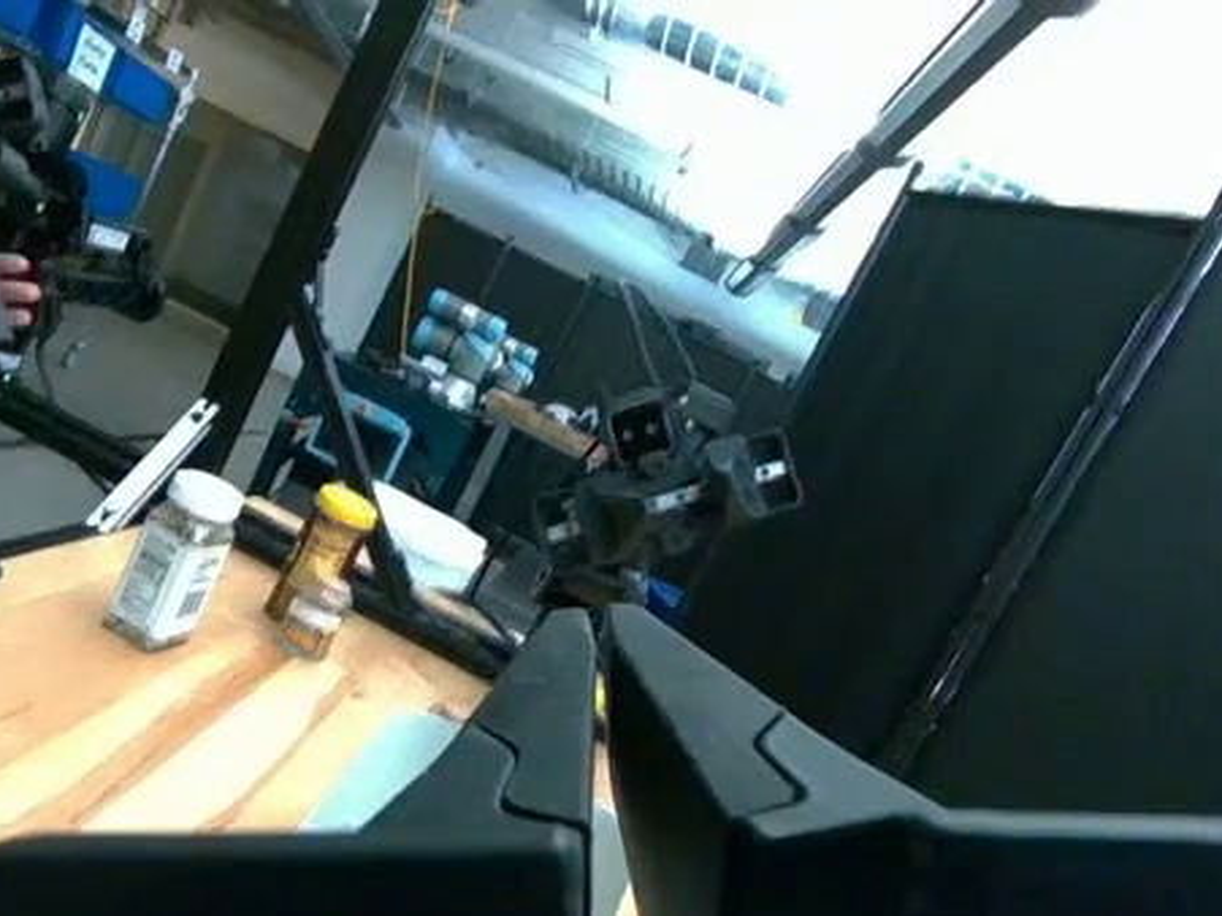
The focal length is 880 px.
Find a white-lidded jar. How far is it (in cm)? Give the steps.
Position in the image: (182, 551)
Edge pixels: (141, 644), (213, 478)
Apparent size = √((213 - 141)² + (644 - 478)²) = 181 px
Physical size ≈ 11.1 cm
Distance = focal length · physical size / apparent size = 880 · 11.1 / 181 = 54.0 cm
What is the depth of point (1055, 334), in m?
1.364
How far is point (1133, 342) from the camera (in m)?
1.267
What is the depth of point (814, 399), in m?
1.681
